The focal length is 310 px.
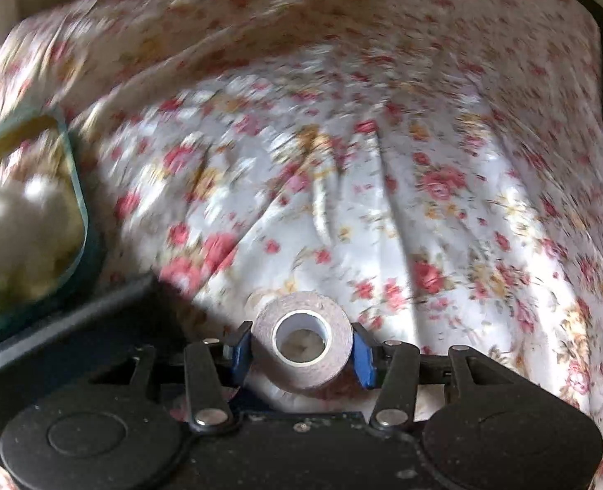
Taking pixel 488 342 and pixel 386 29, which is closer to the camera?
pixel 488 342

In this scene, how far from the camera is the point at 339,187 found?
216 mm

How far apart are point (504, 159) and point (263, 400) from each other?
0.287 meters

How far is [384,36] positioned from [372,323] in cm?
49.1

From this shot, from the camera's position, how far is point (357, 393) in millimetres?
151

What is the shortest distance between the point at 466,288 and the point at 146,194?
232 millimetres

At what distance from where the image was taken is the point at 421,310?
6.98 inches

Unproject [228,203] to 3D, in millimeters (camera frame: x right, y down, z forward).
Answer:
(-50, -29, 207)

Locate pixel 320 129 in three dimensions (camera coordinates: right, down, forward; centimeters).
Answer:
(1.5, -9.6, 24.6)

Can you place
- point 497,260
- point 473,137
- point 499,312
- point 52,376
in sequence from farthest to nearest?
point 473,137 → point 497,260 → point 499,312 → point 52,376

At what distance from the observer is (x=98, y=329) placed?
111 millimetres

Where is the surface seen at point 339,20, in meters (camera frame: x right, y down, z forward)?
(0.062, -0.377, 0.416)

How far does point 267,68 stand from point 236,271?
24.4cm

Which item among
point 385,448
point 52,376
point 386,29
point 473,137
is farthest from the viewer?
point 386,29

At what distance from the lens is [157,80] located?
9.94 inches

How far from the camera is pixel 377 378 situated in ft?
0.307

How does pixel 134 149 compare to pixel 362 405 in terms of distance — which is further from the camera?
pixel 134 149

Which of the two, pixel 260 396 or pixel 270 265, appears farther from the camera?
pixel 270 265

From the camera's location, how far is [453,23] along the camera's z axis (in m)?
0.469

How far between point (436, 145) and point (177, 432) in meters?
0.294

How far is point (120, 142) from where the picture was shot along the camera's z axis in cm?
22.4

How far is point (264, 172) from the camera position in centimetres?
21.9

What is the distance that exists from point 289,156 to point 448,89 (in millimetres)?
282
